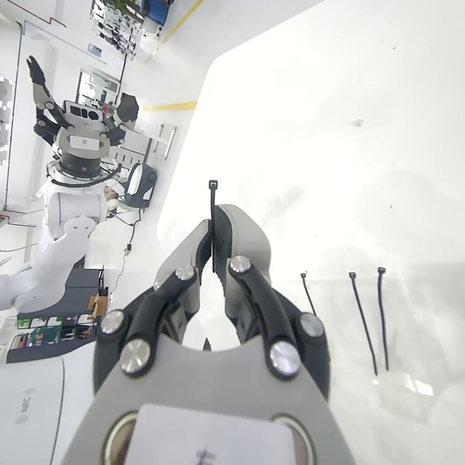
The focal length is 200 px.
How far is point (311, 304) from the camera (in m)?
0.230
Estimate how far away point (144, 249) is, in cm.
291.3
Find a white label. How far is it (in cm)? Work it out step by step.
Location: (166, 436)
Opposite edges: (133, 434), (291, 434)
Size in pixels = 291 - 133 = 158 px
Physical size ≈ 3.5 cm
Distance from the camera = focal length · physical size / size in pixels = 200 · 3.5 / 158 = 4.4 cm
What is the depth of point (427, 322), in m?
0.156
